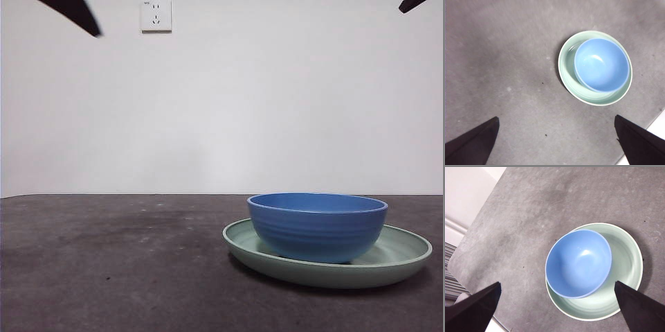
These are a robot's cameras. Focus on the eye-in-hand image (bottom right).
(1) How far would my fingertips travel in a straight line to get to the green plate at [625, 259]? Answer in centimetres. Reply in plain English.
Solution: Straight-line range from the fingertips to the green plate at [625, 259]: 21.9 centimetres.
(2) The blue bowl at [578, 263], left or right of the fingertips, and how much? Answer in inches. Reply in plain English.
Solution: With respect to the gripper tips, the lateral displacement of the blue bowl at [578, 263] is 1.8 inches to the right.
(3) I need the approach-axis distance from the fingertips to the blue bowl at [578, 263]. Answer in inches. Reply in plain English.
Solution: Along where the gripper points, the separation between its tips and the blue bowl at [578, 263] is 8.1 inches.
